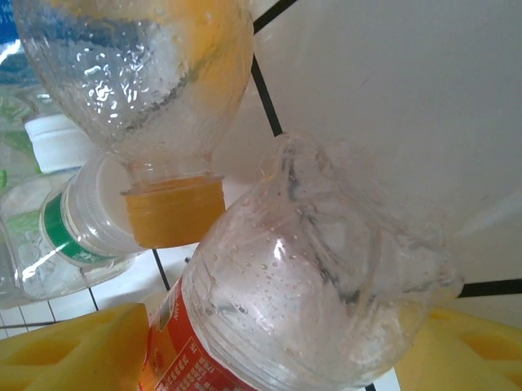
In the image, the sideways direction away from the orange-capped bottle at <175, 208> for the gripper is right.
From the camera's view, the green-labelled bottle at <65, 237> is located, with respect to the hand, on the left.
